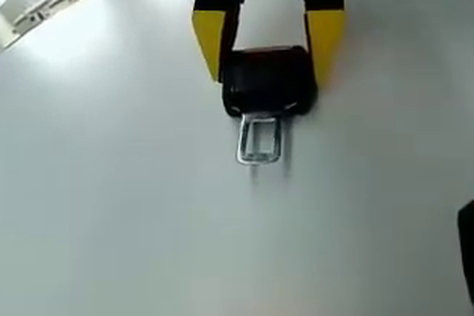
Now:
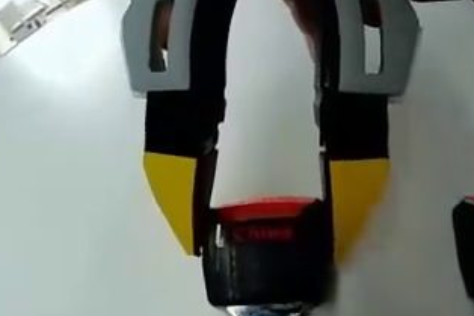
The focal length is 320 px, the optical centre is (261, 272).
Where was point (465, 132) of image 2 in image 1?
[472, 130]
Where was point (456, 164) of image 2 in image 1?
[462, 162]
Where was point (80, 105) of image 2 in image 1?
[82, 98]
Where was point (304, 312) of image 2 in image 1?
moved
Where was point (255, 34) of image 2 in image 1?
[260, 27]
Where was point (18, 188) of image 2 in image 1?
[19, 182]
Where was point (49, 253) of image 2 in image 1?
[49, 247]
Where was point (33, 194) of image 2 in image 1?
[34, 188]
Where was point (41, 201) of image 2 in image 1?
[42, 195]
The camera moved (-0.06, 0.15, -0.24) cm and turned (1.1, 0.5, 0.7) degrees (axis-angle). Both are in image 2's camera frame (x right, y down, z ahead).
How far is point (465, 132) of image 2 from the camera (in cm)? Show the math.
Same point in image 1: (472, 130)
Lens distortion: too large to triangulate
Estimated depth ≈ 14.8 cm
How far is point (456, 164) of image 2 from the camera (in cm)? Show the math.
Same point in image 1: (462, 162)
Lens distortion: too large to triangulate
Estimated depth ≈ 14.4 cm
